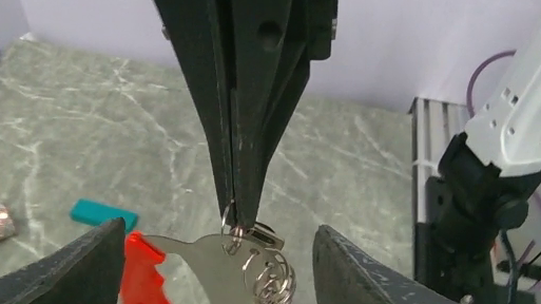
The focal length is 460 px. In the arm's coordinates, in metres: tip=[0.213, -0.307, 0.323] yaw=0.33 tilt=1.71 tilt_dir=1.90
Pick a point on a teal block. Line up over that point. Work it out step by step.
Teal block: pixel (91, 212)
Spot straight below the gripper: below the image
Error right in the image ≈ -0.158 m
Error up in the image ≈ 0.264 m
Image right, in the arm's axes = (cos(yaw), sin(yaw)) = (cos(0.33), sin(0.33)) = (0.946, 0.324)
Image up, in the arm's axes = (-sin(yaw), cos(yaw)) = (-0.324, 0.946)
Move = error right × image right + error up × image up = -0.158 × (0.946, 0.324) + 0.264 × (-0.324, 0.946) = (-0.235, 0.199) m
Goal = tip + move = (0.213, -0.307) + (-0.235, 0.199) = (-0.022, -0.108) m
Length of the move = √((-0.235)² + 0.199²) = 0.308 m
Lined up before the move (within 0.02 m)? 0.308 ≥ 0.02, so no
